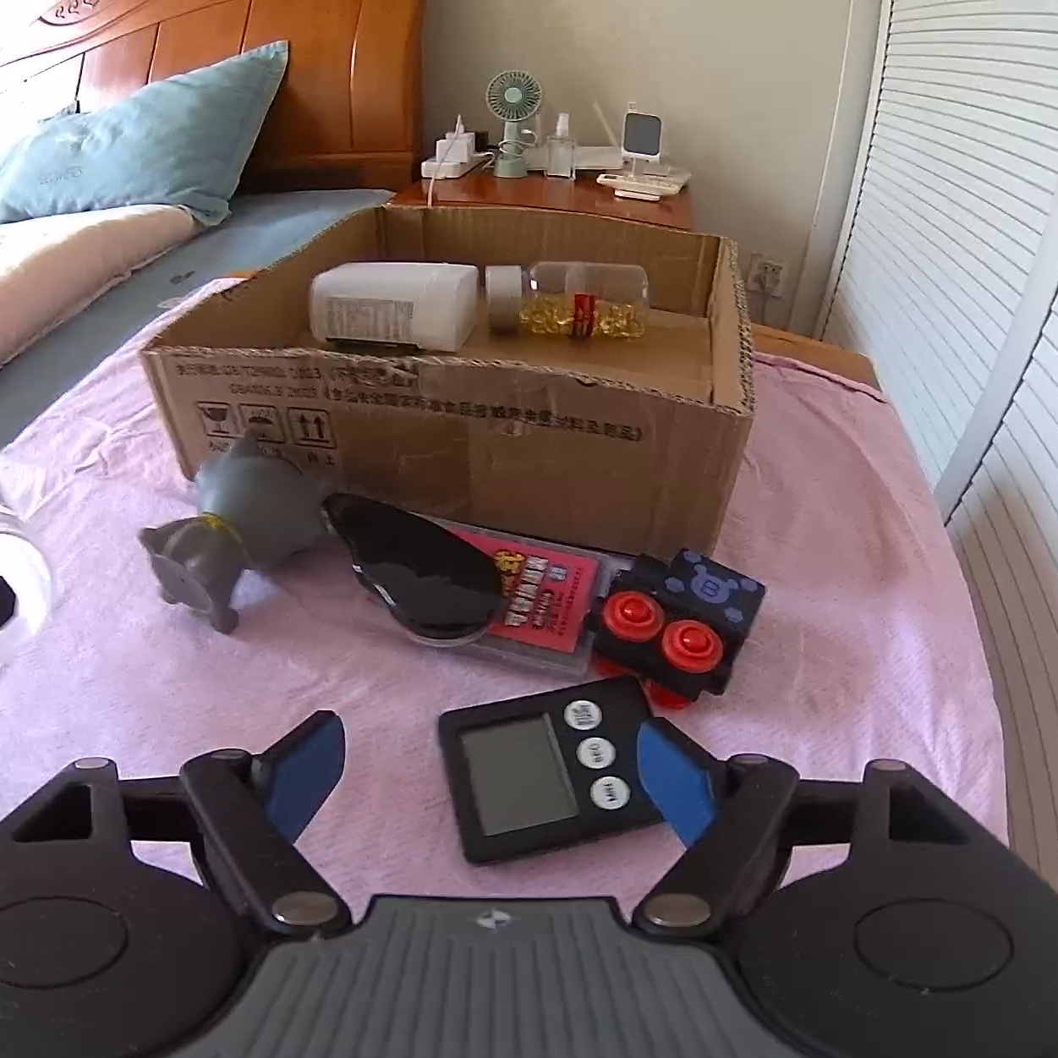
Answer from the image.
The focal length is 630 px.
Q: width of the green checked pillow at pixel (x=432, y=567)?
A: I don't see any green checked pillow in this image.
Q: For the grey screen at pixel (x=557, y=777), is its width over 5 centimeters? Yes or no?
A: no
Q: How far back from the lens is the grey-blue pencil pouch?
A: The camera can't see the grey-blue pencil pouch from here.
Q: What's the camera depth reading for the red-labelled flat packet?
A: 23.0 centimeters
